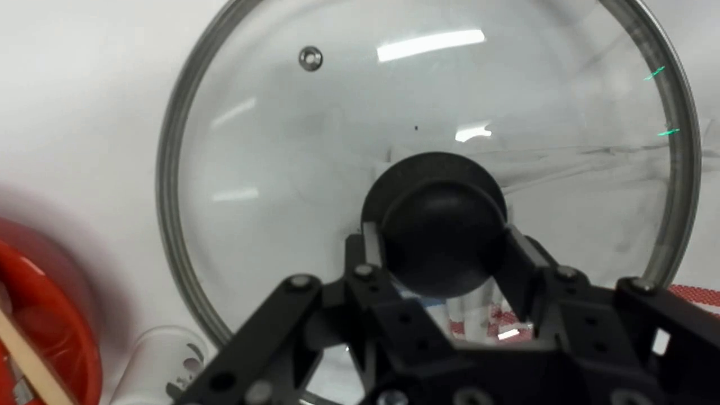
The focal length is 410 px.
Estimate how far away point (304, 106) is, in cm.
22.0
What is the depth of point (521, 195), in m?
0.25
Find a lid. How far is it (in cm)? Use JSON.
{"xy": [331, 88], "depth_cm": 21.9}
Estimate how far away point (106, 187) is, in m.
0.23
